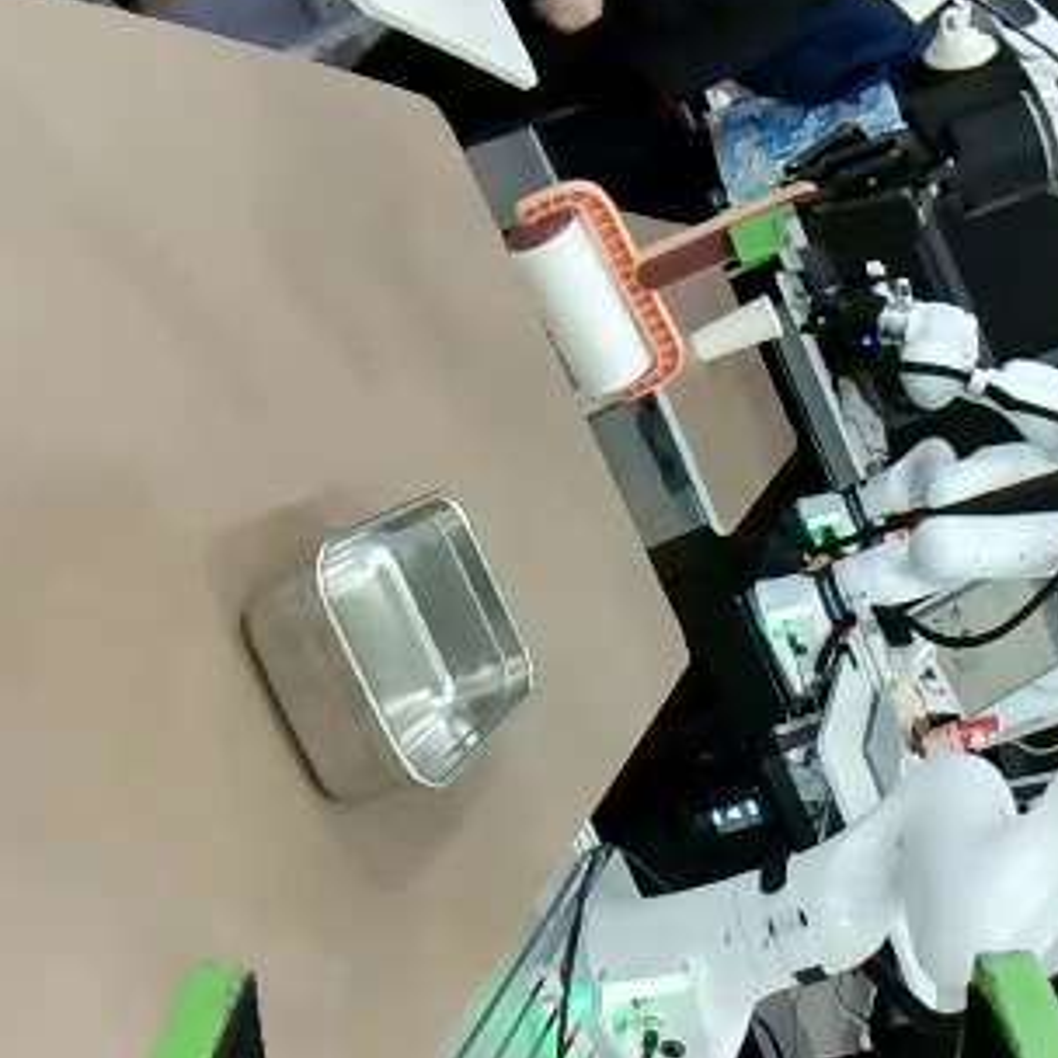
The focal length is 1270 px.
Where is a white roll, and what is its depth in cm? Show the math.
Pixel: (589, 321)
Edges: (548, 231), (622, 389)
Size in the image = √((622 - 548)² + (389 - 231)²) = 174 px
Physical size ≈ 9.8 cm
Distance from the camera = focal length · physical size / size in the image = 1270 · 9.8 / 174 = 71.5 cm
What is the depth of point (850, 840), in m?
1.056
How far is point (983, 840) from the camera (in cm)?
96.6
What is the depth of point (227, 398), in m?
0.634
